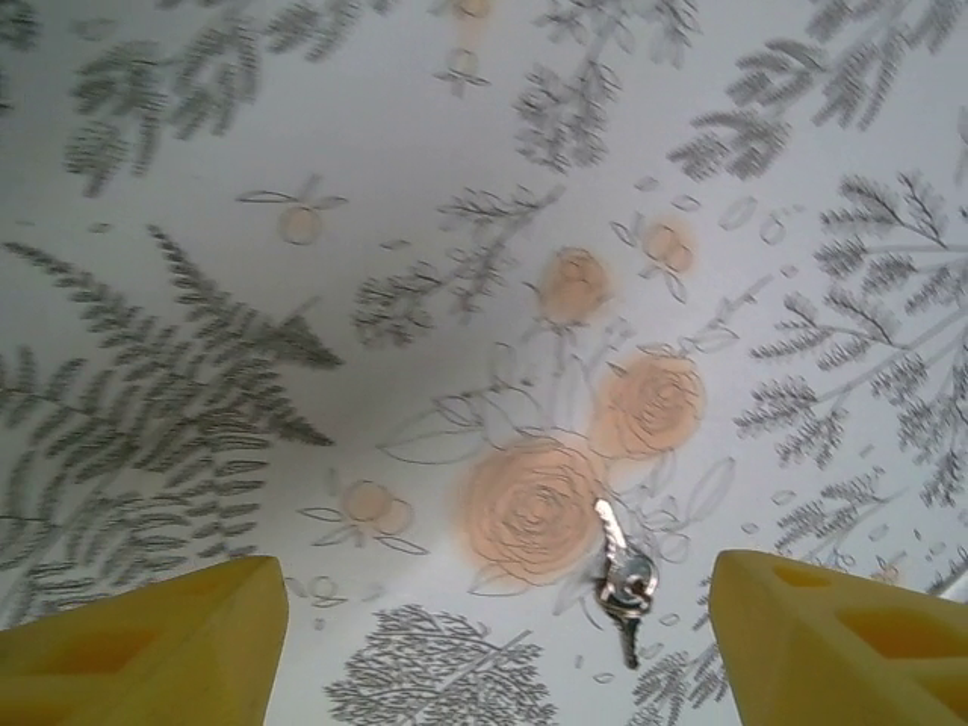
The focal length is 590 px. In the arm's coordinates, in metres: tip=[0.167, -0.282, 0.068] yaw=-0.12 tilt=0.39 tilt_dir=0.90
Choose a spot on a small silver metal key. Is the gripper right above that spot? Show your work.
Small silver metal key: pixel (622, 583)
Where the gripper would land: (452, 477)
Error right in the image: about 0.045 m
Error up in the image: about -0.034 m
Image right, in the arm's axes = (cos(yaw), sin(yaw)) = (cos(-0.12), sin(-0.12)) = (0.993, -0.120)
Image up, in the arm's axes = (-sin(yaw), cos(yaw)) = (0.120, 0.993)
Move = error right * image right + error up * image up = 0.045 * (0.993, -0.120) + (-0.034) * (0.120, 0.993) = (0.041, -0.039) m
New position = tip + move = (0.167, -0.282) + (0.041, -0.039) = (0.208, -0.321) m
Length of the move = sqrt(0.041^2 + (-0.039)^2) = 0.057 m
Lined up (within 0.02 m)? 0.057 >= 0.02, so no
